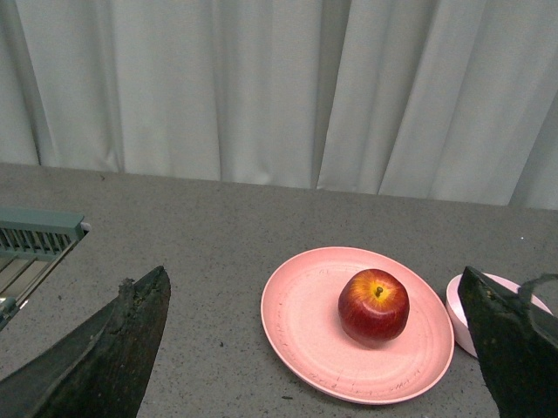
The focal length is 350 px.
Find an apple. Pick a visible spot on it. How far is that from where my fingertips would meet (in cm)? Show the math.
Where the fingertips would meet: pixel (313, 277), depth ≈ 10.2 cm
Apple: pixel (372, 305), depth ≈ 37.0 cm
Forward = object depth - fingertip depth = 37.0 - 10.2 = 26.8 cm
Right of the fingertips ≈ 9.0 cm
Down from the fingertips ≈ 7.9 cm
Distance = sqrt(forward^2 + right^2 + down^2) = sqrt(26.8^2 + 9.0^2 + 7.9^2) = 29.4 cm
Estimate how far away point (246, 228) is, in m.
0.600
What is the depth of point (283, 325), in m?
0.423
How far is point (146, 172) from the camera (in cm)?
75.3
